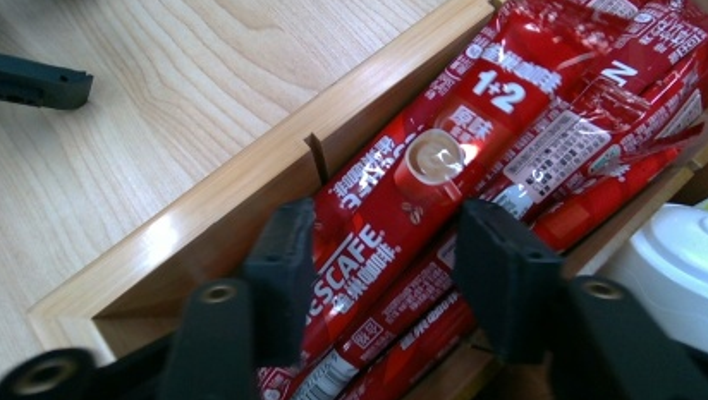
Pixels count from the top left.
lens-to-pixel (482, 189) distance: 9.9 centimeters
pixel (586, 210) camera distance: 9.8 centimeters
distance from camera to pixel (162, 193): 17.3 centimeters
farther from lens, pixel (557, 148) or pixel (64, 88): pixel (64, 88)
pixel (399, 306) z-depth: 10.9 centimeters
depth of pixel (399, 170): 10.8 centimeters
